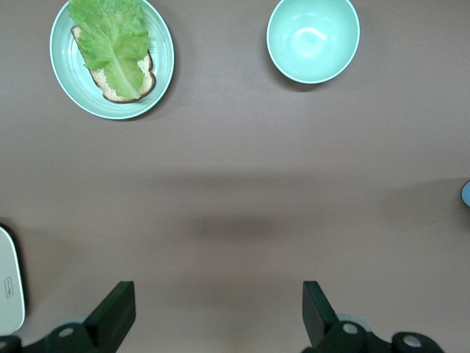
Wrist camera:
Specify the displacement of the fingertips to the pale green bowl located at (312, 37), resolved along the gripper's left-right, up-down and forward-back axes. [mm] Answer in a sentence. Along the gripper's own axes, the pale green bowl located at (312, 37) is offset from the fingertips by 129 mm to the right, 262 mm up and 309 mm forward.
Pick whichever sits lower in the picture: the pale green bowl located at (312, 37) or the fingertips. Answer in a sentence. In the picture, the fingertips appear lower than the pale green bowl located at (312, 37).
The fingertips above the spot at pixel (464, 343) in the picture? Yes.
